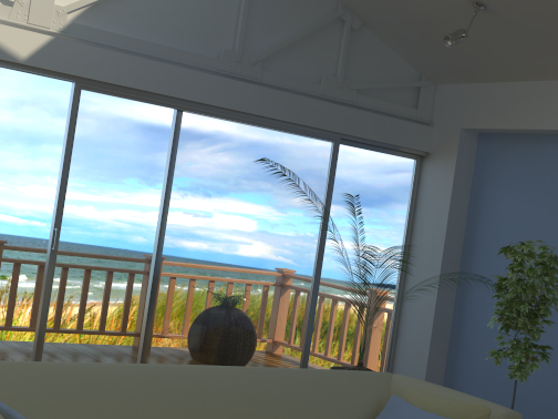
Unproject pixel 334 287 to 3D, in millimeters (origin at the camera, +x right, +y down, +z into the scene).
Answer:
(429, 596, 7491)

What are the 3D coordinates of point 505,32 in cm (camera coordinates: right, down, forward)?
(152, -119, 648)

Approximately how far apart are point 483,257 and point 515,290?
75.6 inches

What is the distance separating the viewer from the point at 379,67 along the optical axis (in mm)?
7537

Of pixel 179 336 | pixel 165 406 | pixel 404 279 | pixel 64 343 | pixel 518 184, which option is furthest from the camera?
pixel 404 279

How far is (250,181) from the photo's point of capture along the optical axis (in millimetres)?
6959

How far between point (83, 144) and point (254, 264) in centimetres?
150

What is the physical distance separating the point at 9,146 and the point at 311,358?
6.48 metres

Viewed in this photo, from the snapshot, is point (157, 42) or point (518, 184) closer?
point (157, 42)

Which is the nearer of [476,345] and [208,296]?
[208,296]

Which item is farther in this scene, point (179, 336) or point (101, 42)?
point (179, 336)

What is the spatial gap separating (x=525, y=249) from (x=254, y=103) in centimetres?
232

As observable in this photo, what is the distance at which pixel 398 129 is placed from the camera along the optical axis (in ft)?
24.8

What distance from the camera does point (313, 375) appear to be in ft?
14.7

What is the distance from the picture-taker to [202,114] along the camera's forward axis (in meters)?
6.71

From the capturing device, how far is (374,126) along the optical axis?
7430 mm

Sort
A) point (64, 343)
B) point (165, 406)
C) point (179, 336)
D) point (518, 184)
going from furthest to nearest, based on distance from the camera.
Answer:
point (518, 184), point (179, 336), point (64, 343), point (165, 406)

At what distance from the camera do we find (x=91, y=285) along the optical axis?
6.38 meters

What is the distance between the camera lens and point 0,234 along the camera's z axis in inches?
493

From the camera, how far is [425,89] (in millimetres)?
7738

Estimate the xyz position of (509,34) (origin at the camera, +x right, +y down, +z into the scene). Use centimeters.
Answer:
(155, -117, 648)

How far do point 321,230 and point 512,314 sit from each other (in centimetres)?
198

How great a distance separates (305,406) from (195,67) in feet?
9.92
